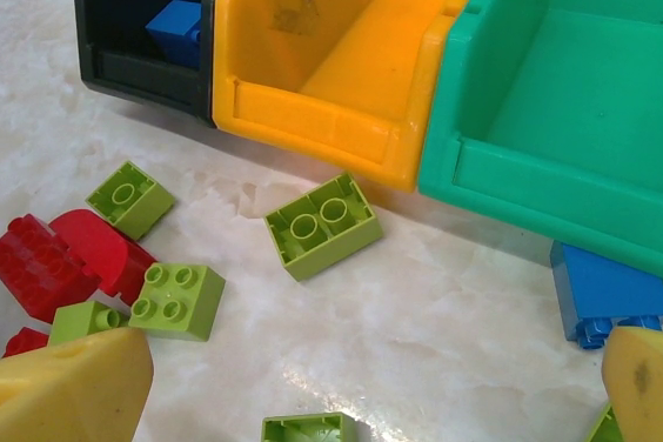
**Where does the orange bin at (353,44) lie vertically with respect to the gripper's line of approach, according to the wrist camera in centimeters? Reply in plain English.**
Estimate: 2 centimetres up.

**To aim at the green container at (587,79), where should the TCP go, across and up or down in centimeters? Reply in plain English.**
Move 12 centimetres to the right and 1 centimetre up.

**Please say distance from gripper finger tip until the blue brick. I need it in centimeters. Reply in plain English.**
Approximately 11 centimetres.

**how much further does the gripper need to advance to be level with the green container
I need it in centimeters. Reply in plain English.**
18 centimetres.

**How far past the fingertips, in the pointing direction, is the orange bin in centimeters? Reply in plain English.**
Still 25 centimetres.

